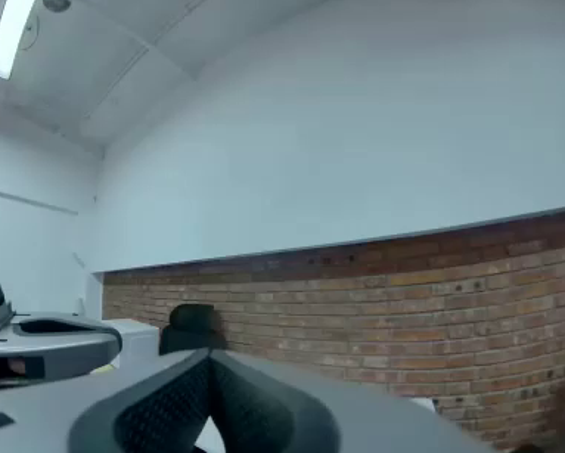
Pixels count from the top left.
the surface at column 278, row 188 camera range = 1093 mm
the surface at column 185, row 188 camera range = 1372 mm
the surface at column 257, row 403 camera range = 72 mm
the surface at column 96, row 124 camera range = 1830 mm
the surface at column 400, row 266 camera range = 936 mm
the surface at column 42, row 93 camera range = 1226 mm
